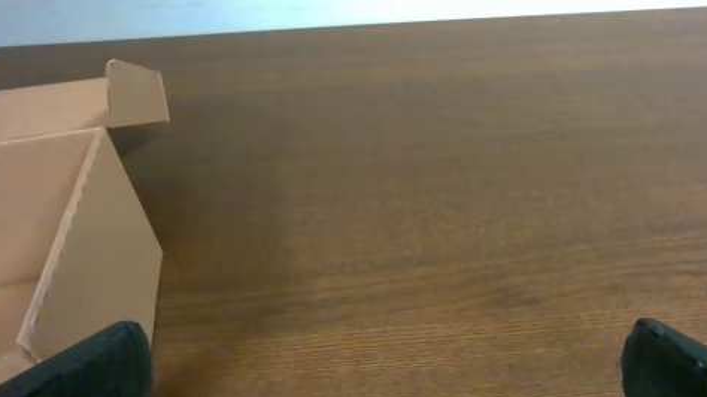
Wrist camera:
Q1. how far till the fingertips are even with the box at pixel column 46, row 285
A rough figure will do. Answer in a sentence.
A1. The box at pixel column 46, row 285 lies ahead of the gripper tips, along the gripper axis, by 3 in.

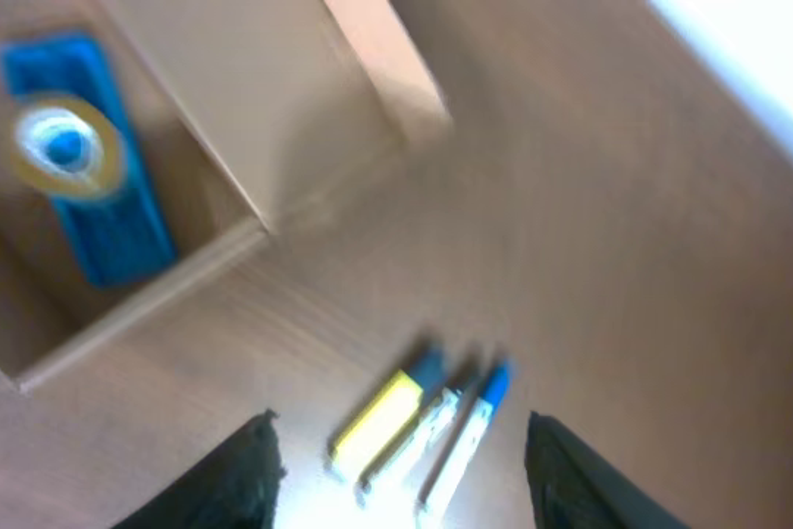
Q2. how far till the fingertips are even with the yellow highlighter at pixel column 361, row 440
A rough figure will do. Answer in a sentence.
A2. The yellow highlighter at pixel column 361, row 440 lies ahead of the gripper tips, along the gripper axis, by 8 in.

